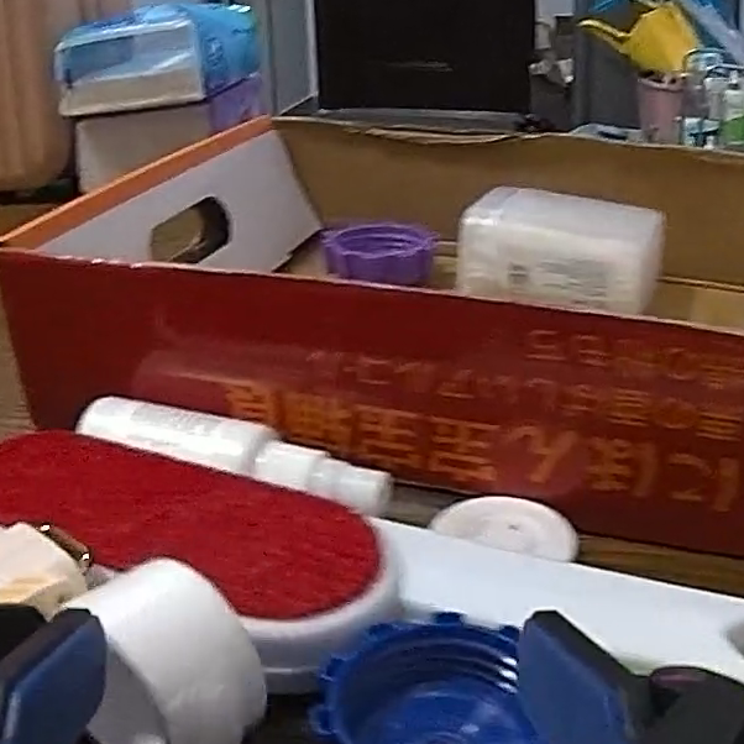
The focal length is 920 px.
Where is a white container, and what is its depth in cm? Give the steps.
Pixel: (560, 249)
Endpoints: (457, 236), (662, 264)
Apparent size = sqrt((662 - 457)**2 + (264 - 236)**2) = 207 px
True size ~ 9.2 cm
Distance = focal length * true size / apparent size = 920 * 9.2 / 207 = 40.9 cm
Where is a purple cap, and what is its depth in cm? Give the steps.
Pixel: (377, 249)
Endpoints: (321, 246), (436, 259)
Apparent size = sqrt((436 - 321)**2 + (259 - 246)**2) = 116 px
True size ~ 5.4 cm
Distance = focal length * true size / apparent size = 920 * 5.4 / 116 = 42.8 cm
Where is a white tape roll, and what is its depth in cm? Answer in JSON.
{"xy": [177, 687], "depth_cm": 16.6}
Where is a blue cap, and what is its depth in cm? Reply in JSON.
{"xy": [430, 724], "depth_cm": 18.3}
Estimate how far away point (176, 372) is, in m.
0.290
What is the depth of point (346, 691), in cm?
18.5
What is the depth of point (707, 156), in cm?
39.9
